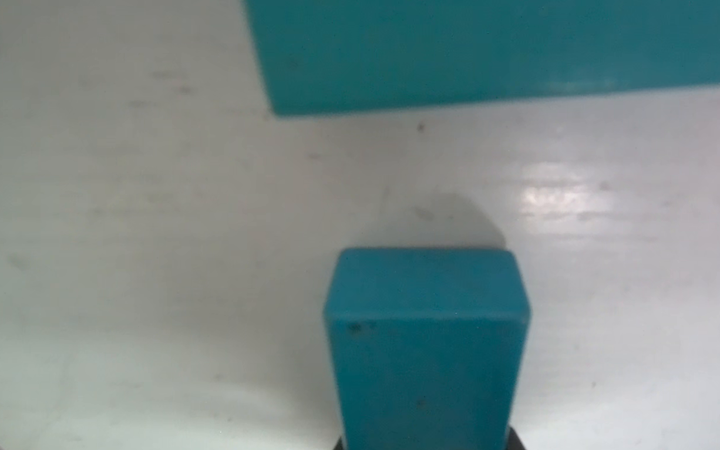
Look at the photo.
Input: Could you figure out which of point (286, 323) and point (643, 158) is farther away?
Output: point (286, 323)
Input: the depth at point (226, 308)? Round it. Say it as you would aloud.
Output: three inches
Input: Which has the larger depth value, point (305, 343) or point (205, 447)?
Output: point (205, 447)
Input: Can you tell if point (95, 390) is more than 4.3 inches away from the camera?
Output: nope
